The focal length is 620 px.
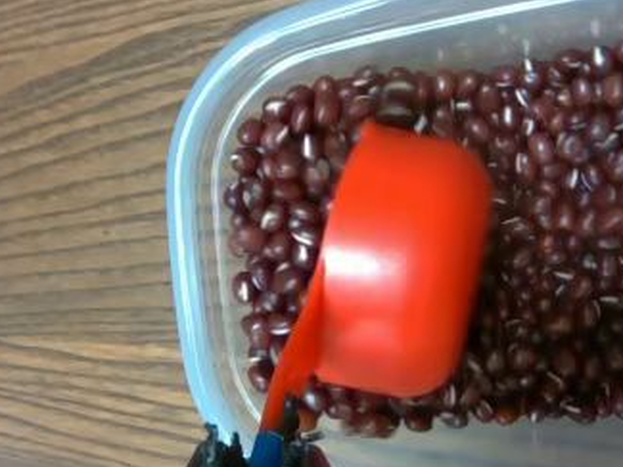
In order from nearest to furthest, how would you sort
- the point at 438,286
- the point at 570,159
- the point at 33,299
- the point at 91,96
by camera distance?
the point at 438,286 < the point at 570,159 < the point at 91,96 < the point at 33,299

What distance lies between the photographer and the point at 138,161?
235mm

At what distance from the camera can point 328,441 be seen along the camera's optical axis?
0.21 m

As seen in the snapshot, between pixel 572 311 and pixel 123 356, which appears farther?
pixel 123 356

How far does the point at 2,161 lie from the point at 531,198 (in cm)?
21.6

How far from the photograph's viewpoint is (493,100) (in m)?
0.15

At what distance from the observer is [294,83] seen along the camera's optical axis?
0.15 metres

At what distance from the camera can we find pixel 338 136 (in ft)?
0.50

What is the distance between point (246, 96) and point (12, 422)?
213 millimetres

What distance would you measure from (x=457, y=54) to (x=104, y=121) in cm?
14.7

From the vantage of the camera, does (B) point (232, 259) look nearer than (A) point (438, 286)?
No

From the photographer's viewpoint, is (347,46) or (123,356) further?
(123,356)

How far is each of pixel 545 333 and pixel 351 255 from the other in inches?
2.56

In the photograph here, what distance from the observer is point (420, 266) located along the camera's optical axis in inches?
4.99

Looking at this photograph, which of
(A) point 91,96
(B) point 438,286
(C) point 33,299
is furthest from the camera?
(C) point 33,299

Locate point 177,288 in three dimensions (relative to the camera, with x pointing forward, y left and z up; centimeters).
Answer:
(14.6, 3.2, -1.3)

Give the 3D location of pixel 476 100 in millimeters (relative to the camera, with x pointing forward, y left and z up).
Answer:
(153, -39, 32)

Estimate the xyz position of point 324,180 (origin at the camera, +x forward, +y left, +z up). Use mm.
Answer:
(150, -3, 13)

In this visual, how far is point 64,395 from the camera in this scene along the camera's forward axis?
0.852 feet

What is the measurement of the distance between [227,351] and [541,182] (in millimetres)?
87

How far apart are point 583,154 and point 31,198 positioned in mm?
211

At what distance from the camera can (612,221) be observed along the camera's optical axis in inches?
6.01

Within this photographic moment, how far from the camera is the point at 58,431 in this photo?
0.26m
